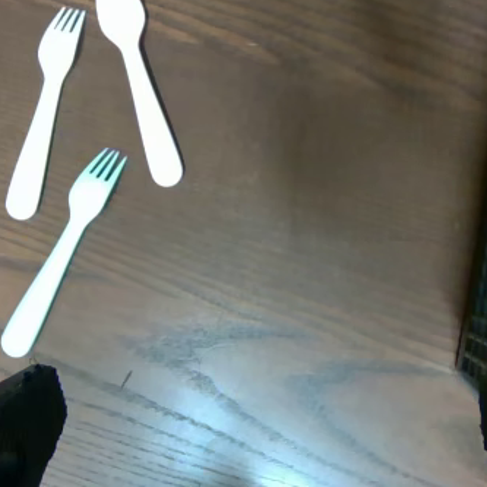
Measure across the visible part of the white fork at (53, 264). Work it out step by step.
Physical size ~ 16.0 cm
Endpoints: (9, 355), (111, 149)
Size in pixels = sqrt((111 - 9)**2 + (355 - 149)**2) = 230 px
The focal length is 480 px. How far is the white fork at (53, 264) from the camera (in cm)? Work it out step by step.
Distance = focal length * physical size / size in pixels = 480 * 16.0 / 230 = 33.4 cm
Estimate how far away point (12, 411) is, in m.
0.080
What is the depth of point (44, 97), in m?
0.345
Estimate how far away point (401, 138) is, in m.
0.334
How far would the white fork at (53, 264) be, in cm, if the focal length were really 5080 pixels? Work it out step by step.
Distance = focal length * physical size / size in pixels = 5080 * 16.0 / 230 = 353.4 cm
